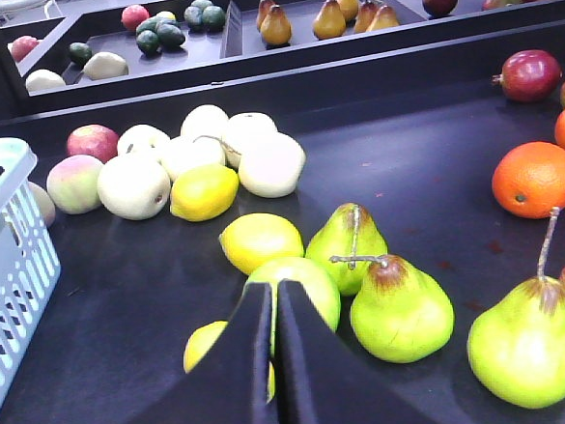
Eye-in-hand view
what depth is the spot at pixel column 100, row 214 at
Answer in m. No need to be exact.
Roughly 0.63 m.
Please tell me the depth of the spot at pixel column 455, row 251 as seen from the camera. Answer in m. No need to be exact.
Roughly 0.49 m.
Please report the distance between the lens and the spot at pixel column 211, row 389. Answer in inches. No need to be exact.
Roughly 3 in.
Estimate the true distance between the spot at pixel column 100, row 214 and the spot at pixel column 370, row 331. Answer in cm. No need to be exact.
Roughly 42 cm.
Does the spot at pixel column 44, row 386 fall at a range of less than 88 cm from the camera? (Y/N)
Y.
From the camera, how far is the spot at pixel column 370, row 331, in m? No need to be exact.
Roughly 0.37 m.
